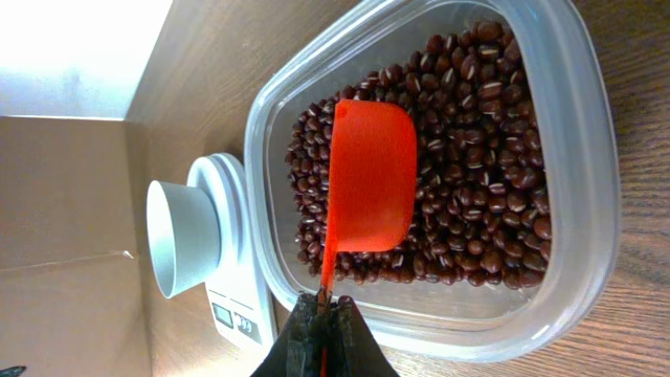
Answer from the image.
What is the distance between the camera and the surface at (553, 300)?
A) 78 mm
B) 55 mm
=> A) 78 mm
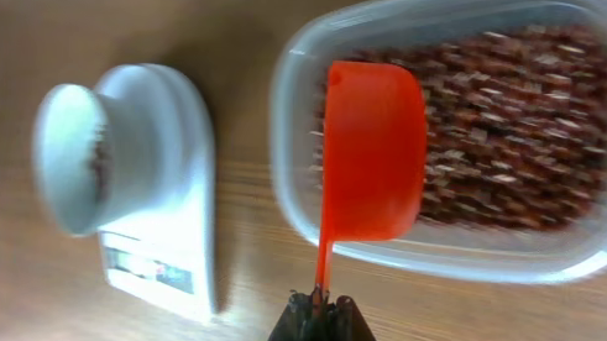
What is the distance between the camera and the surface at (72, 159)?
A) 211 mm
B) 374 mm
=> B) 374 mm
